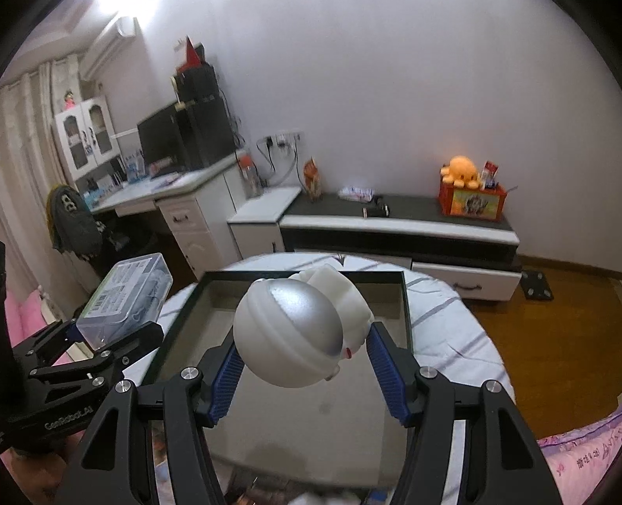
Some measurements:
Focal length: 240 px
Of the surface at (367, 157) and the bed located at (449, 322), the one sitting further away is the surface at (367, 157).
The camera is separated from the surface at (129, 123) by 1.431 meters.
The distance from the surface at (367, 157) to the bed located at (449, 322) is 1.120 meters.
